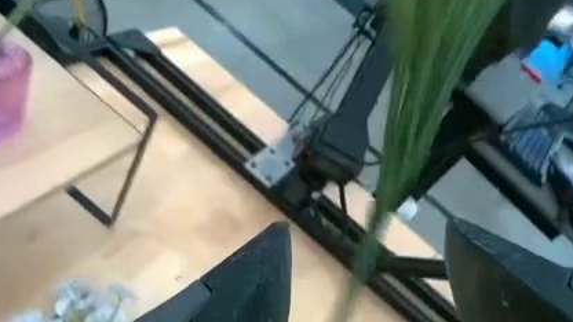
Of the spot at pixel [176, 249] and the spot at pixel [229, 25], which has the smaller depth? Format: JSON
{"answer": "spot at pixel [176, 249]"}
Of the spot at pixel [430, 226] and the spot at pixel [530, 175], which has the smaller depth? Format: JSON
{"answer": "spot at pixel [530, 175]"}
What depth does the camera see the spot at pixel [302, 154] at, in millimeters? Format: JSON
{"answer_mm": 642}
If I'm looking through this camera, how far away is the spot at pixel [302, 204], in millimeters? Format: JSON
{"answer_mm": 668}
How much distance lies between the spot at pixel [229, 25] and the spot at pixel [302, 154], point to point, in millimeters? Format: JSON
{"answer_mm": 2274}
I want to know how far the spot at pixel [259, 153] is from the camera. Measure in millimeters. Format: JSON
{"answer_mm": 700}
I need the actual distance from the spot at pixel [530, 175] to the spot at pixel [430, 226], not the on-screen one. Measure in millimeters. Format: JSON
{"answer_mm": 1321}
